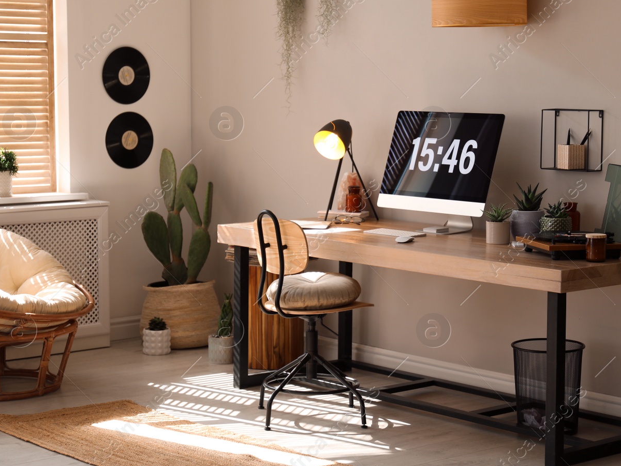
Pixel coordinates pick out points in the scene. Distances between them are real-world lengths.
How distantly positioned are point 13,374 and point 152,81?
6.46 feet

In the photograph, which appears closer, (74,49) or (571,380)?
(571,380)

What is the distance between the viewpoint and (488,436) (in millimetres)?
3753

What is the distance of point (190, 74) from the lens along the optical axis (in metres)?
5.87

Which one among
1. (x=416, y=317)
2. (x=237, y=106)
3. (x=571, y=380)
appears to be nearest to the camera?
(x=571, y=380)

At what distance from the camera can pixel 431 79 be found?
4445 millimetres

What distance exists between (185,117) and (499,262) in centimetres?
298

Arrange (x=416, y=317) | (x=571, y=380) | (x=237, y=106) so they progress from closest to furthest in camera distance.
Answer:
(x=571, y=380) → (x=416, y=317) → (x=237, y=106)

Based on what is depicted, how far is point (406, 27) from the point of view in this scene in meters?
4.54

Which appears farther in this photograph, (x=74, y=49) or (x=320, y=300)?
(x=74, y=49)

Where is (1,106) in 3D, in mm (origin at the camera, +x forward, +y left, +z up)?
(5212, 1700, 697)

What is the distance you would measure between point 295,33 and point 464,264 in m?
2.12

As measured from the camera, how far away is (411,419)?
157 inches

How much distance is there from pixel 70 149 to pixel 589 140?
293 centimetres

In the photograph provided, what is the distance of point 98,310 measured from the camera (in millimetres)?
5334

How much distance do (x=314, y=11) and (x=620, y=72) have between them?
1833 mm

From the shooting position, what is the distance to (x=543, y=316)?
13.4ft

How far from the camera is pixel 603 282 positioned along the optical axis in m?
3.29

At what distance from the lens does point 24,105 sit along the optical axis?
529cm

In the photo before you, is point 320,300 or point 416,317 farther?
point 416,317

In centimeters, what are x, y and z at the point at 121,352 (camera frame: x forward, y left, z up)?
(528, 106, -67)

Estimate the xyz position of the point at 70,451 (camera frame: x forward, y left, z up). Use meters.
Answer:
(3.55, 0.90, -0.82)

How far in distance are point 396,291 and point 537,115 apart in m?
1.19
